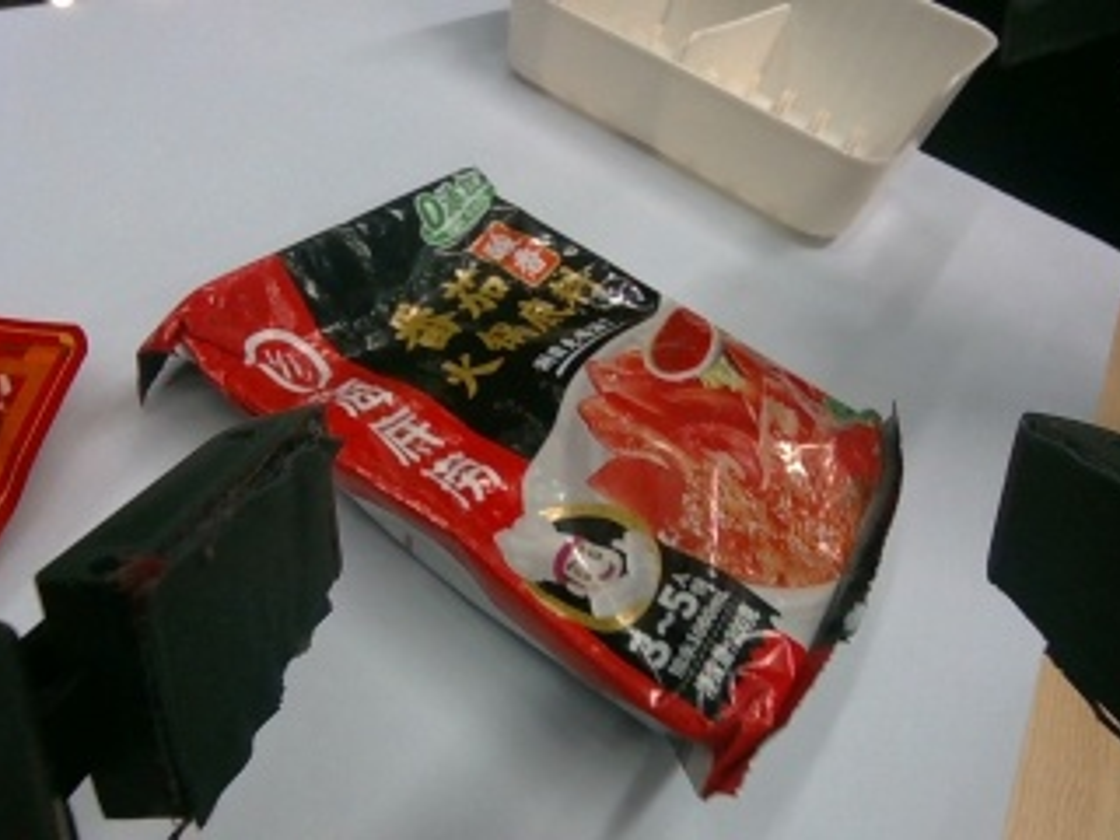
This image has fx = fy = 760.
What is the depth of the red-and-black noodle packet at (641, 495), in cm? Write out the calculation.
Physical size ≈ 19.5 cm
Edge pixels: (291, 246), (838, 636)
Size in the image = √((838 - 291)² + (636 - 246)²) = 672 px
Depth = focal length × physical size / size in the image = 760 × 19.5 / 672 = 22.1 cm
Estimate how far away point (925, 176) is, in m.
0.48
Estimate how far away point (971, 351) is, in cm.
35.6
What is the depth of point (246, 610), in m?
0.07
